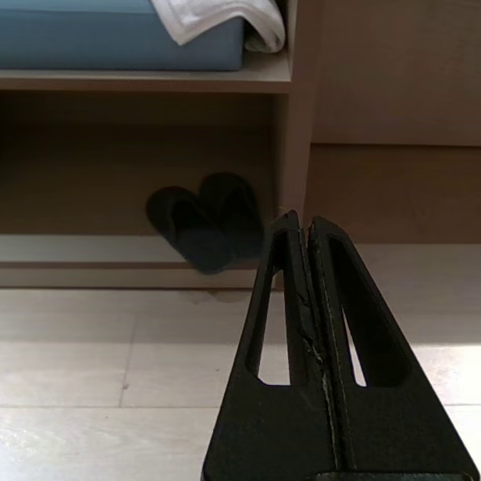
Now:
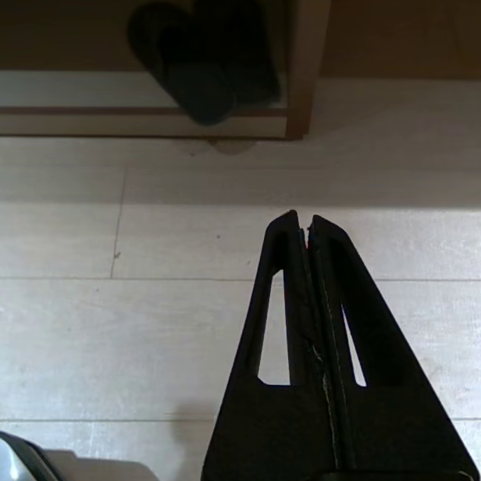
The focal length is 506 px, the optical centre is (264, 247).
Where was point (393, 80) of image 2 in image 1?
[362, 244]
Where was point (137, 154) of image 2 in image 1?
[148, 302]
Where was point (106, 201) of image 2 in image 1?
[119, 340]
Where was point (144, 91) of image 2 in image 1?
[158, 250]
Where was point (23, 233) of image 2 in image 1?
[43, 367]
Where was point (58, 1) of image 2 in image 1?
[92, 187]
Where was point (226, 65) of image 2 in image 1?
[225, 230]
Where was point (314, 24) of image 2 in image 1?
[294, 194]
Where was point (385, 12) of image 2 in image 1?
[352, 195]
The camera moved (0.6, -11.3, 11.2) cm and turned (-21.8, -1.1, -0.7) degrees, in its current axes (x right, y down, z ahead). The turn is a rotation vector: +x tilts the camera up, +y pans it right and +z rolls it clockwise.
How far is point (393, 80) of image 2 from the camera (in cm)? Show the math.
In image 1: (362, 244)
Lens distortion: small
With the camera's turn undone = (362, 244) rotated by (21.8, 1.1, 0.7) degrees = (382, 42)
Disparity in y = 42 - 80 = -38 px
Pixels from centre = 42 - 247 = -205 px
Depth = (focal length * move down - pixels from centre * move ahead) / disparity = (506 * (-11.3) - (-205) * 11.2) / (-38) = (-5717.8 - (-2296)) / (-38) = -3421.8 / (-38) = 90.0 cm
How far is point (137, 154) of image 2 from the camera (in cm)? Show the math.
In image 1: (148, 302)
Lens distortion: small
With the camera's turn undone = (148, 302) rotated by (21.8, 1.1, 0.7) degrees = (155, 104)
Disparity in y = 104 - 154 = -50 px
Pixels from centre = 104 - 247 = -143 px
Depth = (focal length * move down - pixels from centre * move ahead) / disparity = (506 * (-11.3) - (-143) * 11.2) / (-50) = (-5717.8 - (-1601.6)) / (-50) = -4116.2 / (-50) = 82.3 cm
